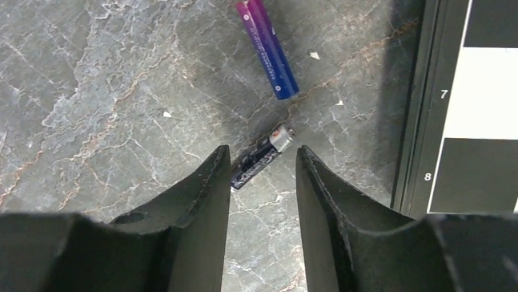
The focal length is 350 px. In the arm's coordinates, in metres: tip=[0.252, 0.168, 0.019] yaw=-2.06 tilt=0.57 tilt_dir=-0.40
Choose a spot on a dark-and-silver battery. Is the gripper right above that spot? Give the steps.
Dark-and-silver battery: pixel (277, 142)
Where the gripper would land: (265, 143)
Error right in the image: about 0.005 m
Error up in the image: about 0.001 m
Image right, in the arm's axes = (cos(yaw), sin(yaw)) = (cos(-2.06), sin(-2.06)) = (-0.470, -0.883)
Image up, in the arm's axes = (-sin(yaw), cos(yaw)) = (0.883, -0.470)
Move = error right * image right + error up * image up = 0.005 * (-0.470, -0.883) + 0.001 * (0.883, -0.470) = (-0.001, -0.005) m
Target = tip + move = (0.252, 0.168) + (-0.001, -0.005) = (0.251, 0.163) m
Distance to move = sqrt((-0.001)^2 + (-0.005)^2) = 0.005 m
Lined up (within 0.02 m)? 0.005 < 0.02, so yes
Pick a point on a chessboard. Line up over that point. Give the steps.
Chessboard: pixel (505, 148)
Where the gripper would land: (265, 143)
Error right in the image: about 0.096 m
Error up in the image: about 0.007 m
Image right, in the arm's axes = (cos(yaw), sin(yaw)) = (cos(-2.06), sin(-2.06)) = (-0.470, -0.883)
Image up, in the arm's axes = (-sin(yaw), cos(yaw)) = (0.883, -0.470)
Move = error right * image right + error up * image up = 0.096 * (-0.470, -0.883) + 0.007 * (0.883, -0.470) = (-0.039, -0.088) m
Target = tip + move = (0.252, 0.168) + (-0.039, -0.088) = (0.213, 0.080) m
Distance to move = sqrt((-0.039)^2 + (-0.088)^2) = 0.096 m
Lined up before moving (within 0.02 m)? 0.096 >= 0.02, so no
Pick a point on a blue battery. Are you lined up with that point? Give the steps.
Blue battery: pixel (250, 8)
Where the gripper would land: (265, 143)
Error right in the image: about -0.006 m
Error up in the image: about 0.059 m
Image right, in the arm's axes = (cos(yaw), sin(yaw)) = (cos(-2.06), sin(-2.06)) = (-0.470, -0.883)
Image up, in the arm's axes = (-sin(yaw), cos(yaw)) = (0.883, -0.470)
Move = error right * image right + error up * image up = -0.006 * (-0.470, -0.883) + 0.059 * (0.883, -0.470) = (0.055, -0.022) m
Target = tip + move = (0.252, 0.168) + (0.055, -0.022) = (0.307, 0.146) m
Distance to move = sqrt(0.055^2 + (-0.022)^2) = 0.059 m
Lined up (within 0.02 m)? 0.059 >= 0.02, so no
